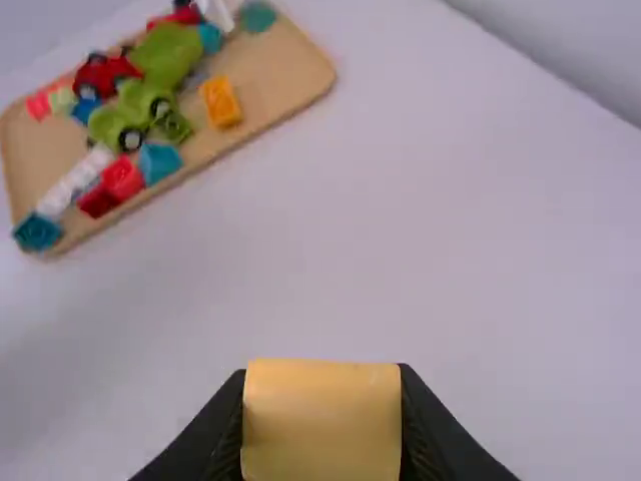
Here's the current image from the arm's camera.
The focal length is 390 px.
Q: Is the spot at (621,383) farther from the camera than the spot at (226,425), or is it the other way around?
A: the spot at (621,383)
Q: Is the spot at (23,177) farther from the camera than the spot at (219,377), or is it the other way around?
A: the spot at (23,177)
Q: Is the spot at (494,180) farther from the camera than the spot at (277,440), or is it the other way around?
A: the spot at (494,180)
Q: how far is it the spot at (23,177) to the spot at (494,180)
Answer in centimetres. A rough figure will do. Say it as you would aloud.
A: fifty-one centimetres
